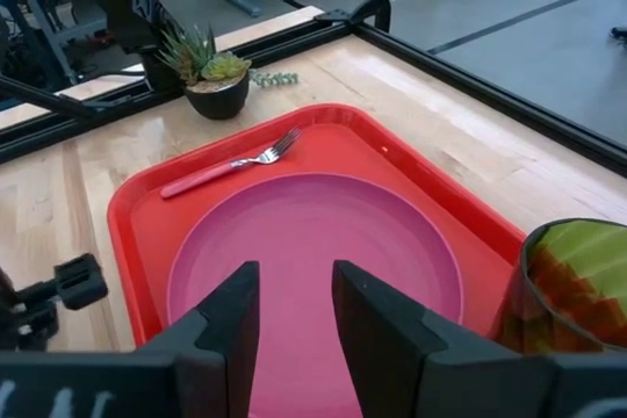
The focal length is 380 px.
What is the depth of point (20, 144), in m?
0.576
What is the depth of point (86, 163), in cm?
54.7
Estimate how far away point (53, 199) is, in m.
0.501
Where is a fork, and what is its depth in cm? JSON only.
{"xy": [275, 151], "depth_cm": 48.5}
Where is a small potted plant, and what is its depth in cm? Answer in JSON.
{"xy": [214, 73], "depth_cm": 52.6}
